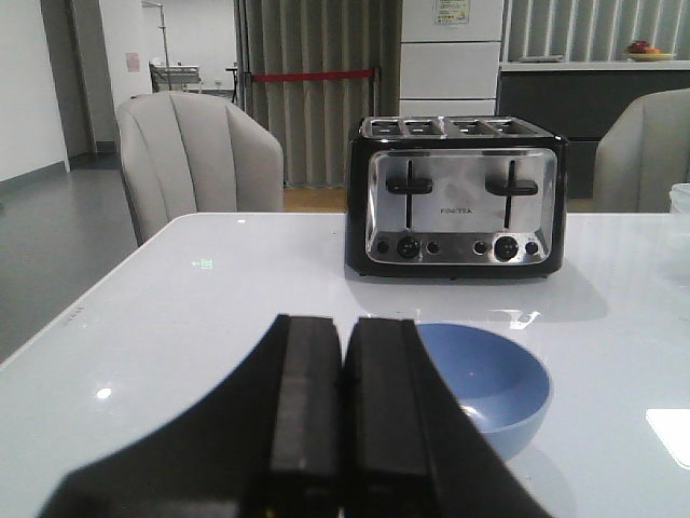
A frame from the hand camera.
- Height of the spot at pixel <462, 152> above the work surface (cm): 15.8
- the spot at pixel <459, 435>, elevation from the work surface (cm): 21.1
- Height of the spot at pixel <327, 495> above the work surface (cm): 20.9
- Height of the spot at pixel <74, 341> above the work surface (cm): 0.0
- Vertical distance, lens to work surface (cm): 26.5
